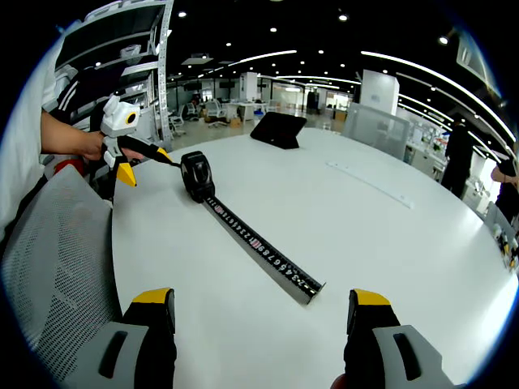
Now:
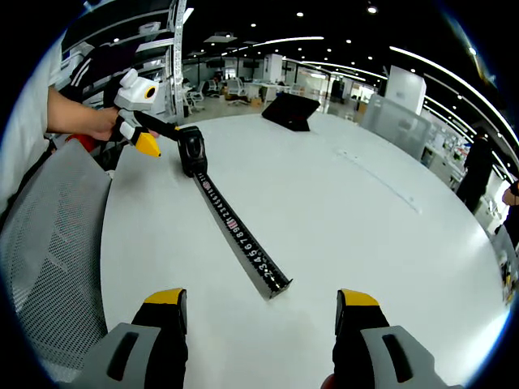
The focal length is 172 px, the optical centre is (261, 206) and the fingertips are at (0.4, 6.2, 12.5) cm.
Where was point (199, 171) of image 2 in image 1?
[207, 196]
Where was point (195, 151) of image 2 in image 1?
[204, 177]
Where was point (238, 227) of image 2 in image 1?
[262, 246]
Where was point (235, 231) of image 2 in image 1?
[261, 250]
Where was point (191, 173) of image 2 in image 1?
[200, 198]
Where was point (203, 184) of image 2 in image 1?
[215, 208]
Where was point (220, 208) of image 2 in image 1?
[240, 230]
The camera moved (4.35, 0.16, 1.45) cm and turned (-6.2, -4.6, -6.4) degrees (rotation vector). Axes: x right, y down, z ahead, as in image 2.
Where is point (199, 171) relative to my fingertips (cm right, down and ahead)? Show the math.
In image 1: (207, 196)
Lens distortion: too large to triangulate
Depth ≈ 29.2 cm
Right of the camera ≈ -11.4 cm
Down from the camera ≈ -6.4 cm
Offset = (right, down, depth) - fingertips = (-11.4, -6.4, 29.2) - (0.4, 6.2, 12.5) = (-11.8, -12.6, 16.7) cm
Between the fingers? no
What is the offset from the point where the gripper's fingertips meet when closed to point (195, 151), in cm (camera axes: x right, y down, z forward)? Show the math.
In image 1: (204, 177)
Lens distortion: too large to triangulate
Depth ≈ 27.3 cm
Right of the camera ≈ -11.5 cm
Down from the camera ≈ -9.5 cm
Offset = (right, down, depth) - fingertips = (-11.5, -9.5, 27.3) - (0.4, 6.2, 12.5) = (-11.9, -15.7, 14.8) cm
Between the fingers? no
